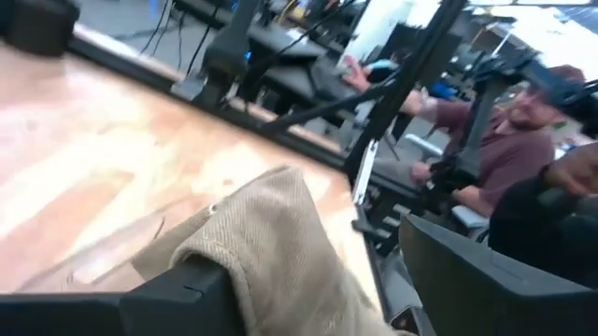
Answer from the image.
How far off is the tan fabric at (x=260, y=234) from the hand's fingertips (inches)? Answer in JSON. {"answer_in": 1.2}
